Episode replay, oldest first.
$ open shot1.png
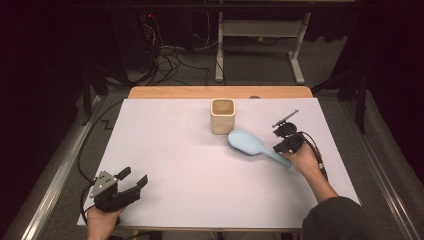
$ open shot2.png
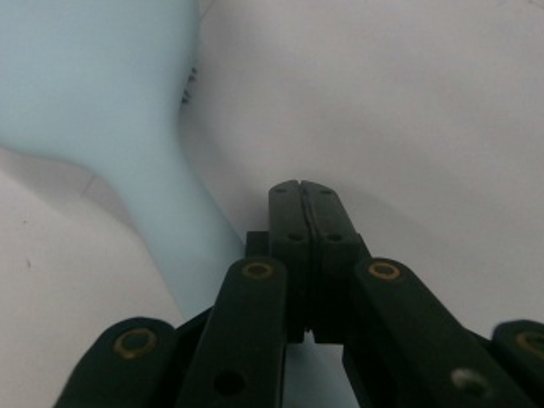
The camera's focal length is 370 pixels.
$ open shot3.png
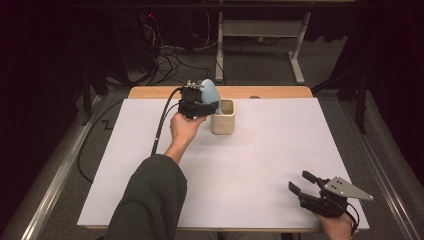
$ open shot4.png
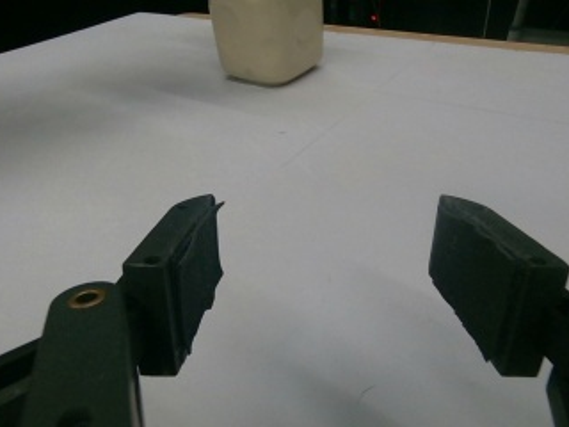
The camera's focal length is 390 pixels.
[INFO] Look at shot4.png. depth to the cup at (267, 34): 31.1 cm
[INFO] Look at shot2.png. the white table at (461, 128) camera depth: 12.2 cm
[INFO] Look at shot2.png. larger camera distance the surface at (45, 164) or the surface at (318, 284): the surface at (45, 164)
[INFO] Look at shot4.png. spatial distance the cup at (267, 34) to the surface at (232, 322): 24.4 cm
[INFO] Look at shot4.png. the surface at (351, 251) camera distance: 17.9 cm
